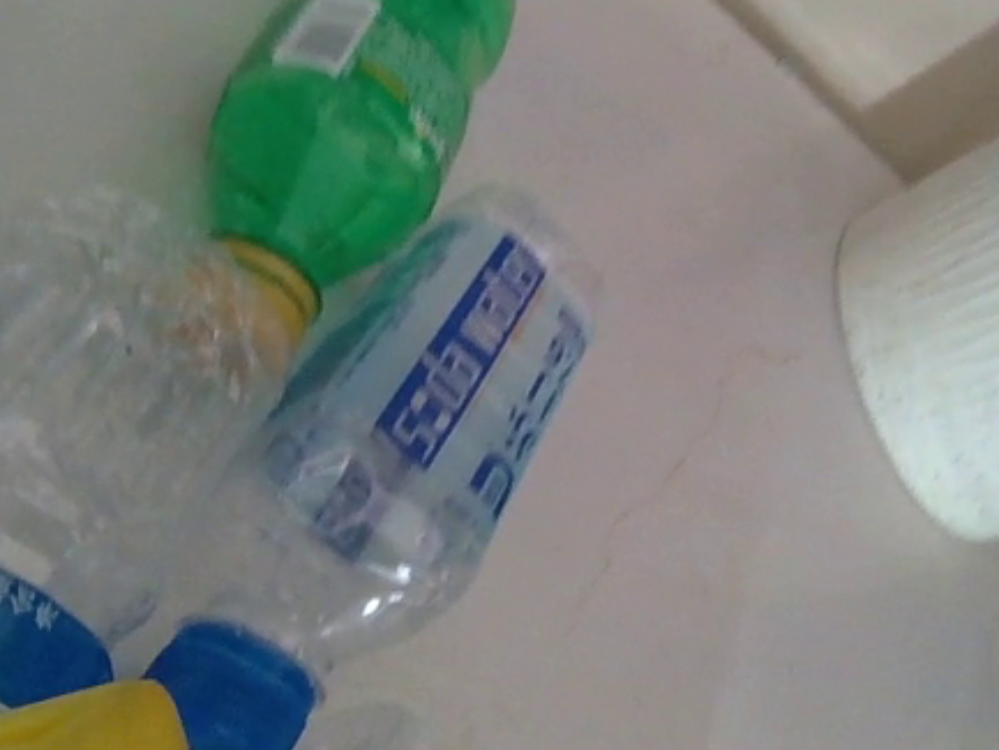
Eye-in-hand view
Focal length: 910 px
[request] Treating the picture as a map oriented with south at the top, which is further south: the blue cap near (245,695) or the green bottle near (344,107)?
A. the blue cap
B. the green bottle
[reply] B.
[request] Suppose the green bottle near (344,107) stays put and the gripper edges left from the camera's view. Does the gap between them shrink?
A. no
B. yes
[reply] B.
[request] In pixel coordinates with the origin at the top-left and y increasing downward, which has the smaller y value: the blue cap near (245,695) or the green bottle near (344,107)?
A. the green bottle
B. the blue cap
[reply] A.
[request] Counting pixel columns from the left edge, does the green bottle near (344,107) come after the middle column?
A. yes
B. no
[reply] B.
